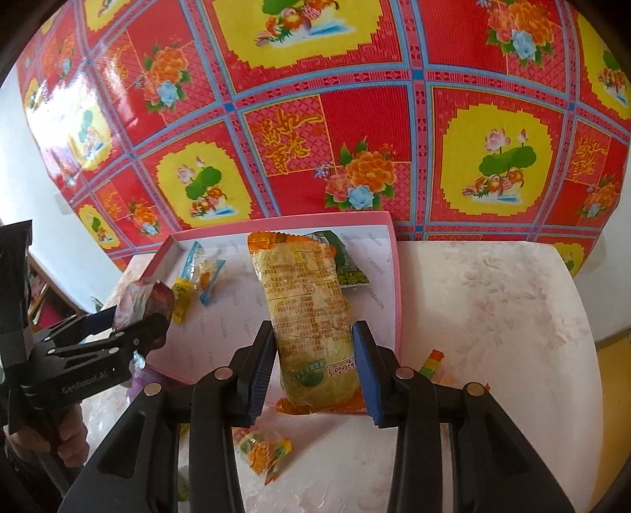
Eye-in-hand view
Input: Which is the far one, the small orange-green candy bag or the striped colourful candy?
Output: The striped colourful candy is farther.
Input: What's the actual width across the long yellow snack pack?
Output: Around 38 mm across.
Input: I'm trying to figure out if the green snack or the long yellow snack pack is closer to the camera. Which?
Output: The long yellow snack pack is the nearer one.
